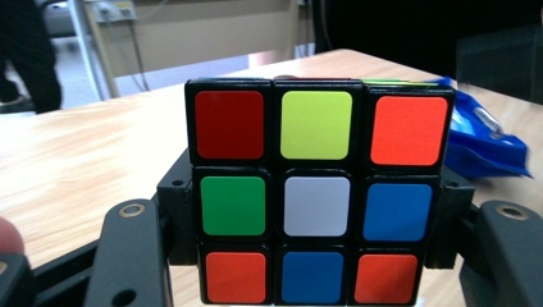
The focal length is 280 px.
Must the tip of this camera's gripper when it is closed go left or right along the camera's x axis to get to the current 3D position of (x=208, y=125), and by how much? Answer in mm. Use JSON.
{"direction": "left", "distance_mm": 25}

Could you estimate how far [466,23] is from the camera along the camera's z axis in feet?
2.945

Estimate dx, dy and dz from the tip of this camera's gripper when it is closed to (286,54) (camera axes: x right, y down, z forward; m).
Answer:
(0.094, -0.693, 1.805)

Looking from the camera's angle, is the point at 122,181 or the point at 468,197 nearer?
the point at 468,197

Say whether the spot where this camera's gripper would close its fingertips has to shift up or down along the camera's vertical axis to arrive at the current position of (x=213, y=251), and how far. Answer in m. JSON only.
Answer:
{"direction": "down", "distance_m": 0.019}

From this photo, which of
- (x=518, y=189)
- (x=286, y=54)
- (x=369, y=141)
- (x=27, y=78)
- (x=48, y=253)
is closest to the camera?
(x=369, y=141)

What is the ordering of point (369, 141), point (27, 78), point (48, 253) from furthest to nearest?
point (27, 78) > point (48, 253) > point (369, 141)

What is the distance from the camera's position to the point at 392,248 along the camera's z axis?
0.241ft

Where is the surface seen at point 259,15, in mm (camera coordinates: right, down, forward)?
(-71, -825, 1659)

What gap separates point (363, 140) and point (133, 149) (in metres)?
0.301

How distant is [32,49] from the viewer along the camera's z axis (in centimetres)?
118.6

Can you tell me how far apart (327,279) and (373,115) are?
46mm

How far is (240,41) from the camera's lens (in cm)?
167.1

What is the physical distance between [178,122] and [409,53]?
3.455ft

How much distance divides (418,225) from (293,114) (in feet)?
0.143

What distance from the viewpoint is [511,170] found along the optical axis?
0.778ft

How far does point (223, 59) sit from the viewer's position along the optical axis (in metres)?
1.687

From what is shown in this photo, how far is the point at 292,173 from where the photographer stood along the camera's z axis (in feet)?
0.227

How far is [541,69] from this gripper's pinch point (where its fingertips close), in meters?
0.148

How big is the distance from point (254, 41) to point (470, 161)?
166.3 centimetres

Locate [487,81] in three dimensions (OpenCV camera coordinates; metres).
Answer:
(0.119, -0.040, 0.152)

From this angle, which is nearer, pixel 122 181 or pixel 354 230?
pixel 354 230

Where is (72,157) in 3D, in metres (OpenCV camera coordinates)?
(-0.214, 0.005, 0.296)

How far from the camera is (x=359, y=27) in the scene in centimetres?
124.9

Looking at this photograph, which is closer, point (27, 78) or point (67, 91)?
point (27, 78)

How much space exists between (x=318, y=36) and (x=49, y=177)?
139.8cm

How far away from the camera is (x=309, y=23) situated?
1.866 metres
